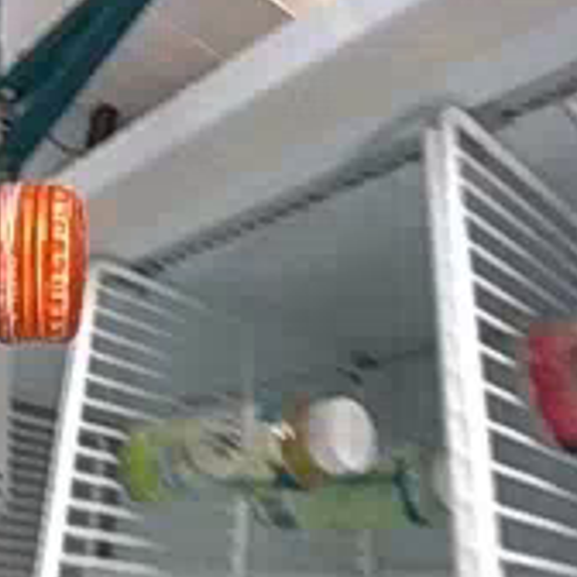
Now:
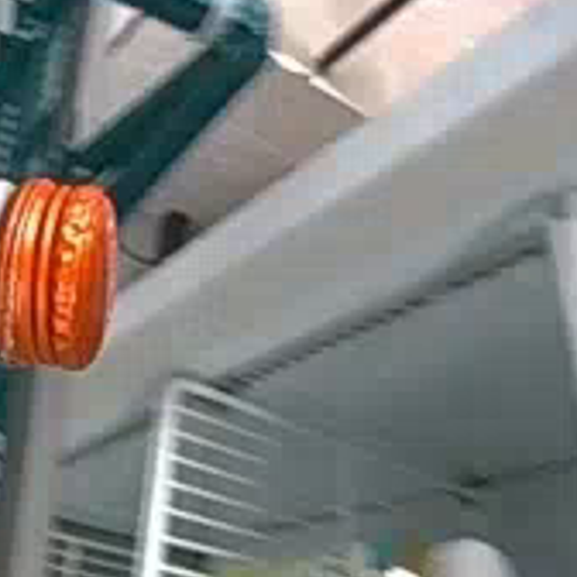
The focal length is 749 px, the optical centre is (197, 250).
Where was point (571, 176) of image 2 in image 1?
[450, 92]
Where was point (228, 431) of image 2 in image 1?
[145, 309]
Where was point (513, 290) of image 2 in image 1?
[399, 190]
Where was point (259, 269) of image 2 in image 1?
[176, 161]
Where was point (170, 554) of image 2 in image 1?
[88, 414]
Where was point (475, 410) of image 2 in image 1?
[364, 296]
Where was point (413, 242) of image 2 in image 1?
[313, 143]
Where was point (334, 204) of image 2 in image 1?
[245, 105]
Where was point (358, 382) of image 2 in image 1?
[263, 268]
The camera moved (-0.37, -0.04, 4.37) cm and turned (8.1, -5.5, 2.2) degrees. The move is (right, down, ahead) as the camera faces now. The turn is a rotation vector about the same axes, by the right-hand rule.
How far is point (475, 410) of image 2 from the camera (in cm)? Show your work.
Match in image 1: (364, 296)
Lens distortion: small
Corrected for the turn = (364, 296) rotated by (-8.1, 5.5, -2.2) degrees = (449, 399)
Disparity in x = 449 - 475 = -26 px
Pixels from centre = 449 - 197 = 252 px
Depth = (focal length × move right - pixels from centre × move ahead) / disparity = (749 × (-0.37) - 252 × 4.37) / (-26) = (-277.13 - 1101.24) / (-26) = -1378.37 / (-26) = 53.0 cm
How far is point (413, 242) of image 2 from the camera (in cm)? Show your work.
Match in image 1: (313, 143)
Lens distortion: small
Corrected for the turn = (313, 143) rotated by (-8.1, 5.5, -2.2) degrees = (384, 243)
Disparity in x = 384 - 413 = -29 px
Pixels from centre = 384 - 197 = 187 px
Depth = (focal length × move right - pixels from centre × move ahead) / disparity = (749 × (-0.37) - 187 × 4.37) / (-29) = (-277.13 - 817.19) / (-29) = -1094.32 / (-29) = 37.7 cm
